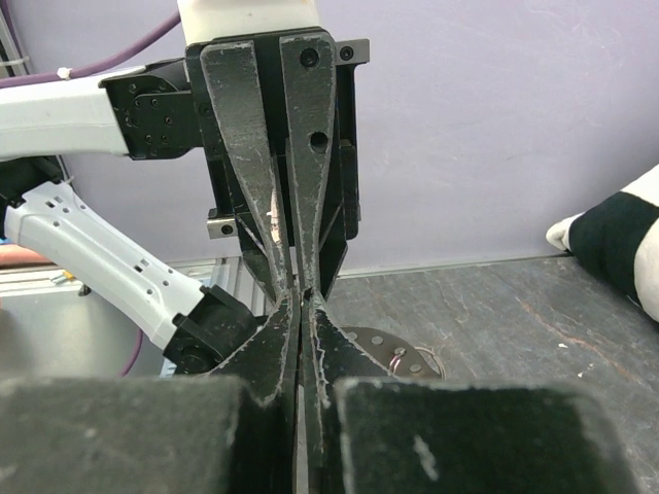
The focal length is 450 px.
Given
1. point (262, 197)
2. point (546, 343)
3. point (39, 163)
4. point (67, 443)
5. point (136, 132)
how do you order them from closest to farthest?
point (67, 443) → point (262, 197) → point (136, 132) → point (39, 163) → point (546, 343)

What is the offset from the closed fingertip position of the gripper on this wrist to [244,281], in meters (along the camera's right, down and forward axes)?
(-0.129, 0.039, 0.567)

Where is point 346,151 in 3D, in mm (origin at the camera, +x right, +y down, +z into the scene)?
(8, -45, 210)

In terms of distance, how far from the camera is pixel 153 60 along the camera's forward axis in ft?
1.912

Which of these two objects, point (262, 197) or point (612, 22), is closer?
point (262, 197)

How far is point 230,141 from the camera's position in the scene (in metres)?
0.175

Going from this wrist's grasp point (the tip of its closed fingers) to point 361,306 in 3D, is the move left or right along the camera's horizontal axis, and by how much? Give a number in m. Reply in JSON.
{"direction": "right", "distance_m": 0.056}

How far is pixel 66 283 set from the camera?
0.728 metres

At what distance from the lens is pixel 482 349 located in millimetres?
573

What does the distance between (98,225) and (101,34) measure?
305 mm

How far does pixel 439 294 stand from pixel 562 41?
15.40 inches

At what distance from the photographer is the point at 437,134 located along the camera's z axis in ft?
2.252

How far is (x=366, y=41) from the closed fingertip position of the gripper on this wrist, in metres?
0.118

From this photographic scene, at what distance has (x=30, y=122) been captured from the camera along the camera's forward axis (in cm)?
33.3

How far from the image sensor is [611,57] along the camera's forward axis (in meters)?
0.646

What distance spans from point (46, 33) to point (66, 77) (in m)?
0.331

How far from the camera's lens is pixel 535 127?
2.277 ft

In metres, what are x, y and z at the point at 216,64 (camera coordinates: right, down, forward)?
(-0.044, -0.071, 0.171)

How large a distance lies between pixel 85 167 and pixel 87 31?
0.196 meters

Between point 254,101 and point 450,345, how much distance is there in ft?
1.589

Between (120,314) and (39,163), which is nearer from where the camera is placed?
(39,163)

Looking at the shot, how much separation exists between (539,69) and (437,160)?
18.5cm

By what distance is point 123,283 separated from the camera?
1.356ft

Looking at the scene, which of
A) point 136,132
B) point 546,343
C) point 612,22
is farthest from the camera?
point 612,22

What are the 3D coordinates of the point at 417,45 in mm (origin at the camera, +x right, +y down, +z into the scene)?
(120, -275, 613)

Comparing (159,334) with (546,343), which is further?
(546,343)

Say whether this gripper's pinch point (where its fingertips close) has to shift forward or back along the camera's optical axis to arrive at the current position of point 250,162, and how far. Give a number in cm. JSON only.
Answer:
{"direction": "forward", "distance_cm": 2.5}
